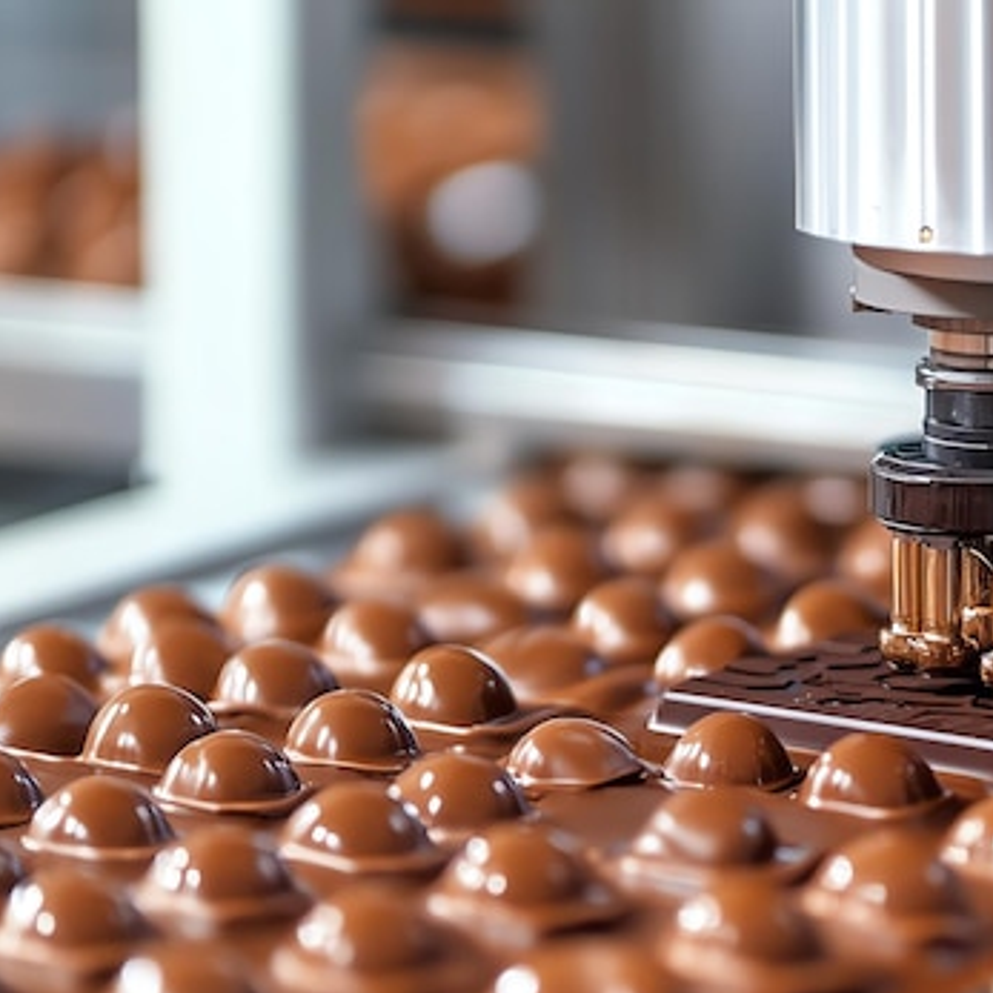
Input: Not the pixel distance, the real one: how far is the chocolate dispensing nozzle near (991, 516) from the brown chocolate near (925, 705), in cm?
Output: 4.7 cm
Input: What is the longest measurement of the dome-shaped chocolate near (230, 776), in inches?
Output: 1.0 in
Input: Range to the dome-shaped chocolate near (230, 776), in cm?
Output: 97.4 cm
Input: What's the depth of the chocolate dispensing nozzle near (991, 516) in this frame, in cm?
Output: 100.0 cm
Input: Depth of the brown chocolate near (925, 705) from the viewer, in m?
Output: 1.024 m
